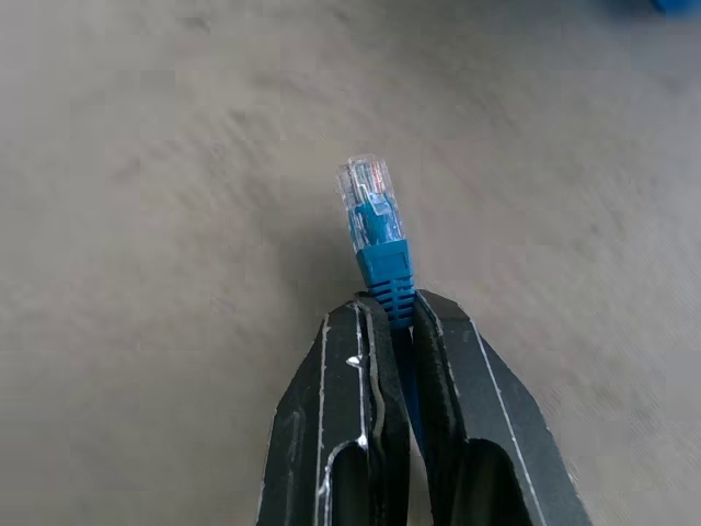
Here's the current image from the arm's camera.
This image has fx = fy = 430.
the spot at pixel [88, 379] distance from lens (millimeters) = 107
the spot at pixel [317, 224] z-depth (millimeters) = 120
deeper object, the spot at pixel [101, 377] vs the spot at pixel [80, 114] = spot at pixel [80, 114]
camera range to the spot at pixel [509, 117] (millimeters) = 131
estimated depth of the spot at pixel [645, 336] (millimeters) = 109
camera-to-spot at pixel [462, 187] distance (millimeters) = 123
